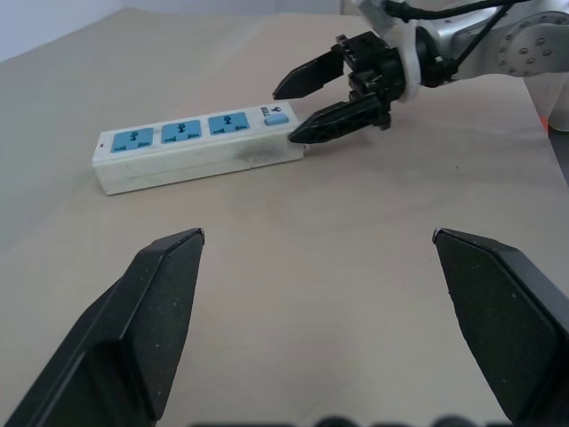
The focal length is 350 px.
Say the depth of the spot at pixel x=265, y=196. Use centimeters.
about 28.0 centimeters
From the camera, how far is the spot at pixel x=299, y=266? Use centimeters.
about 22.4 centimeters
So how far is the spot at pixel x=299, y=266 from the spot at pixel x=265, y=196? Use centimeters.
about 7.8 centimeters
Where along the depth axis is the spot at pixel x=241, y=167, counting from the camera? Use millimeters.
about 298 millimeters
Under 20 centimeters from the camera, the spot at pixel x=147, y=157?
no
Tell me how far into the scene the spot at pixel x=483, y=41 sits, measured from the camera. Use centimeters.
about 26.1 centimeters
